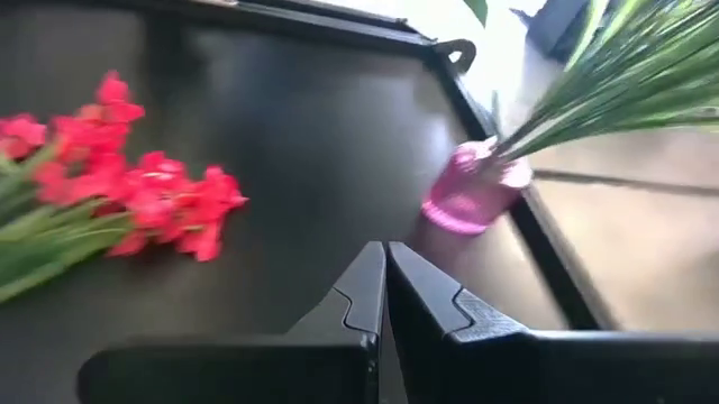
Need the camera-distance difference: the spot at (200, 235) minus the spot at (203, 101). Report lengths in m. -0.099
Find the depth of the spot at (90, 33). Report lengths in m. 0.365
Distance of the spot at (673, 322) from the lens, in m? 1.487
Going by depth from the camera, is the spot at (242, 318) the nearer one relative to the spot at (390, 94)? Yes
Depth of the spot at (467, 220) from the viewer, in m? 0.322
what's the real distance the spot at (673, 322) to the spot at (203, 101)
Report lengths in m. 1.941
